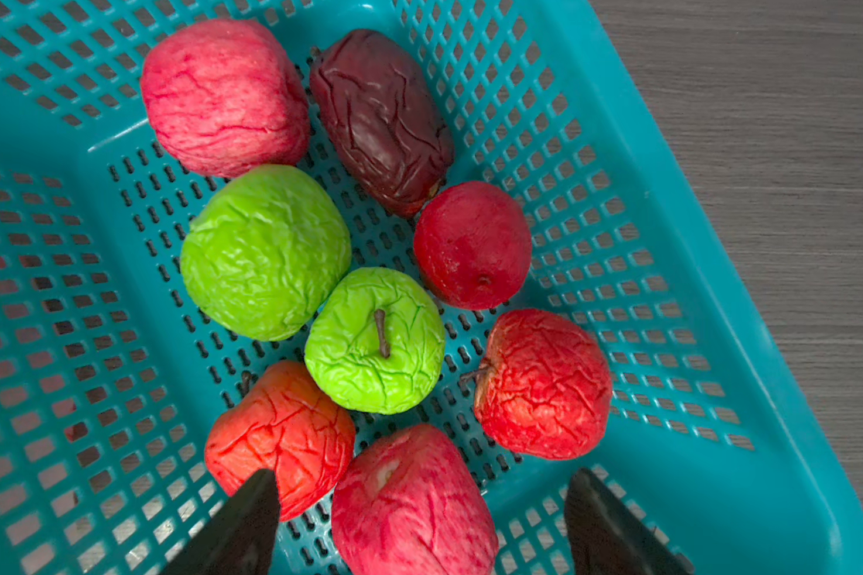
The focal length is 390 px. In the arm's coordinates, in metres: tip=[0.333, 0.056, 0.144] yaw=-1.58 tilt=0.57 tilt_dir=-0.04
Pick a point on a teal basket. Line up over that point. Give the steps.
Teal basket: pixel (65, 375)
Going straight down, the gripper lands at: (433, 383)
Error right in the image ~ -0.160 m
Error up in the image ~ 0.012 m
Image right, in the arm's axes = (cos(yaw), sin(yaw)) = (cos(-1.58), sin(-1.58)) = (-0.009, -1.000)
Image up, in the arm's axes = (-sin(yaw), cos(yaw)) = (1.000, -0.009)
Move = error right * image right + error up * image up = -0.160 * (-0.009, -1.000) + 0.012 * (1.000, -0.009) = (0.013, 0.160) m
Goal = tip + move = (0.333, 0.056) + (0.013, 0.160) = (0.346, 0.216) m
Distance to move = sqrt(0.013**2 + 0.160**2) = 0.161 m
Lined up to begin with (within 0.02 m)? 0.161 >= 0.02, so no
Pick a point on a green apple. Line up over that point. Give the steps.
Green apple: pixel (377, 338)
Going straight down, the gripper lands at: (433, 383)
Error right in the image ~ -0.024 m
Error up in the image ~ 0.028 m
Image right, in the arm's axes = (cos(yaw), sin(yaw)) = (cos(-1.58), sin(-1.58)) = (-0.009, -1.000)
Image up, in the arm's axes = (-sin(yaw), cos(yaw)) = (1.000, -0.009)
Move = error right * image right + error up * image up = -0.024 * (-0.009, -1.000) + 0.028 * (1.000, -0.009) = (0.028, 0.024) m
Goal = tip + move = (0.333, 0.056) + (0.028, 0.024) = (0.361, 0.080) m
Distance to move = sqrt(0.028**2 + 0.024**2) = 0.037 m
Lined up to begin with (within 0.02 m)? 0.037 >= 0.02, so no
